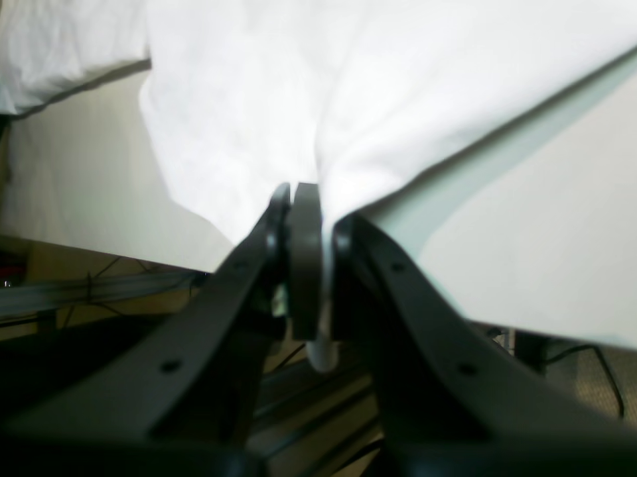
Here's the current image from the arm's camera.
Estimate the camera's range to the surface at (x=438, y=213).
Options: 170 mm | 83 mm | 118 mm
118 mm

So how far away from us is the surface at (x=249, y=256) in this picture?
Options: 40 mm | 87 mm
87 mm

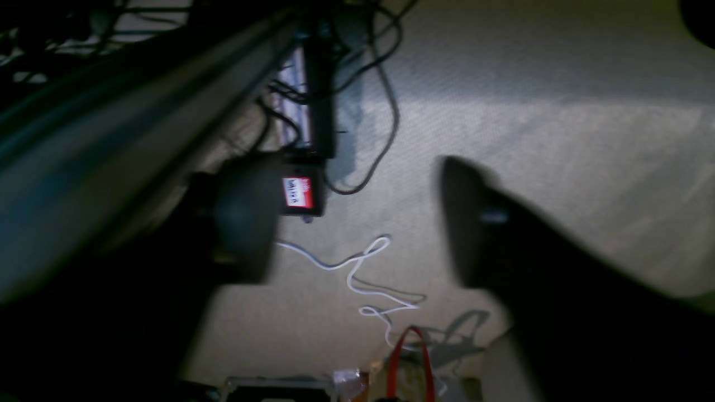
Estimate the camera's range to the surface at (x=606, y=37).
Options: 195 mm | 286 mm | 420 mm | 133 mm
195 mm

So how far away from us is the surface at (x=657, y=29) in this picture?
Options: 96 mm | 191 mm
191 mm

